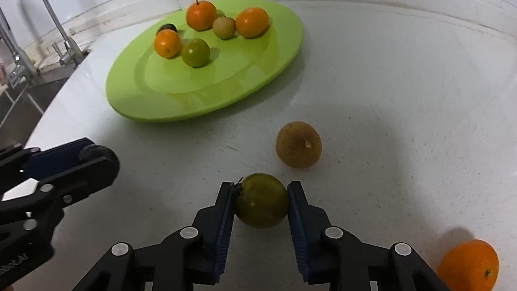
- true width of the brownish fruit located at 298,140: 2.7 cm.
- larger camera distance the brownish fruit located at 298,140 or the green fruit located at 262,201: The brownish fruit.
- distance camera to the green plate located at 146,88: 21.3 cm.
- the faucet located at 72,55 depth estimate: 32.2 cm.
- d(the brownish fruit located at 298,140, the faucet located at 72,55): 44.5 cm.
